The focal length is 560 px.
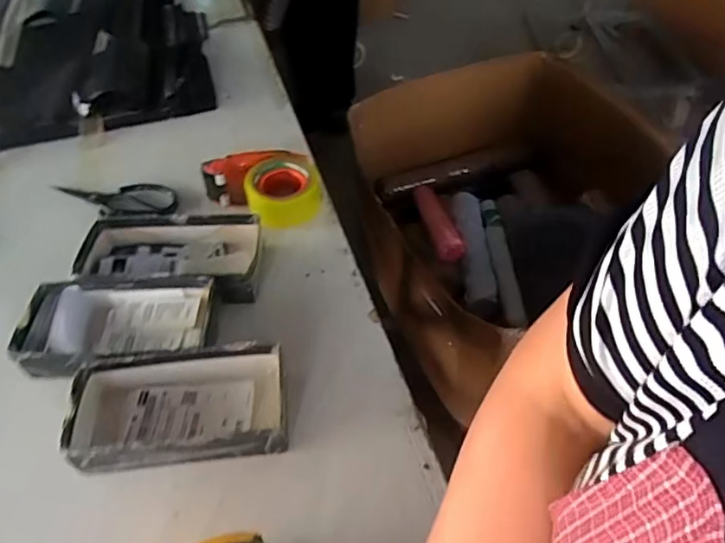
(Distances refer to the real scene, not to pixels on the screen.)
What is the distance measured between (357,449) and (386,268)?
31.45 inches

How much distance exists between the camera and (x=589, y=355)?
0.932 ft

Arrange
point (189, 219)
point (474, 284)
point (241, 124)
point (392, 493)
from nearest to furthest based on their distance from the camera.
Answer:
point (392, 493) < point (189, 219) < point (241, 124) < point (474, 284)

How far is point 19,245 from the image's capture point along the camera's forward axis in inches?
31.90

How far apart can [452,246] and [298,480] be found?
1.003 m

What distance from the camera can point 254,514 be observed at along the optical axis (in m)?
0.542

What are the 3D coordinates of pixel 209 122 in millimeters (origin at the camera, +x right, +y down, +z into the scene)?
(-284, -277, 1035)

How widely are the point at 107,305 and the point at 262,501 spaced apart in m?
0.322

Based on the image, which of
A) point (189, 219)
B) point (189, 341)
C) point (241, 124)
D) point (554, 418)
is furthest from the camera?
point (241, 124)

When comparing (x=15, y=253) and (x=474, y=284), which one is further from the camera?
(x=474, y=284)

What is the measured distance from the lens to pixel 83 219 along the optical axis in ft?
2.735

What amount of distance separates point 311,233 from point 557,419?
53.6cm

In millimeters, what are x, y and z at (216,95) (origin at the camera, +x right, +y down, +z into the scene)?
(-287, -346, 1096)

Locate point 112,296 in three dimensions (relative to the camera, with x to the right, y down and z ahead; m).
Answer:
(-0.309, 0.030, 0.689)

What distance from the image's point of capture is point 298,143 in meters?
1.073

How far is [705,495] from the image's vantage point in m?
0.196

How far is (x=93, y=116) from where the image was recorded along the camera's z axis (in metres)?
0.991

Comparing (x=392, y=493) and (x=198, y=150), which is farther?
(x=198, y=150)

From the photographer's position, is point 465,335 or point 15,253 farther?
point 465,335

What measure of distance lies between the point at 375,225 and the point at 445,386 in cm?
40.2

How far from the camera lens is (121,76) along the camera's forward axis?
3.829 feet

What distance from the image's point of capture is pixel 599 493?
9.96 inches

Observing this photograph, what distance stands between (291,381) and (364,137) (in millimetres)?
1255
